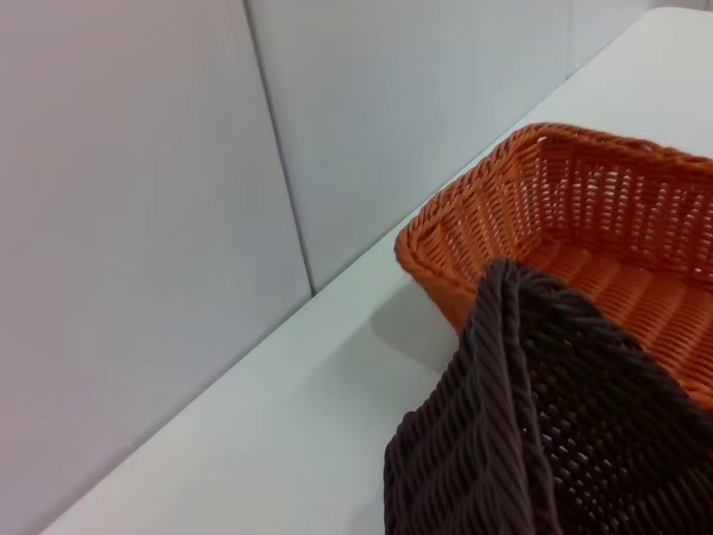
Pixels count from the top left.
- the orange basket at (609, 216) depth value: 23.2 in
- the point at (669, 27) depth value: 36.0 in
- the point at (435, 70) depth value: 24.9 in
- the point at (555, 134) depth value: 23.6 in
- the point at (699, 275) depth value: 21.7 in
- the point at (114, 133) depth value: 15.9 in
